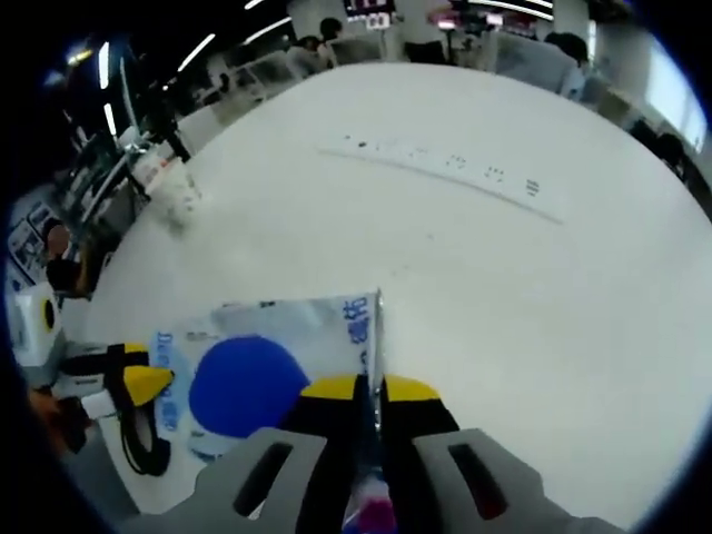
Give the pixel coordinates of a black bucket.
not in the image
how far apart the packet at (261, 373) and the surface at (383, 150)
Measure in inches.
10
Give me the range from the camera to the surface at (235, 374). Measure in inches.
5
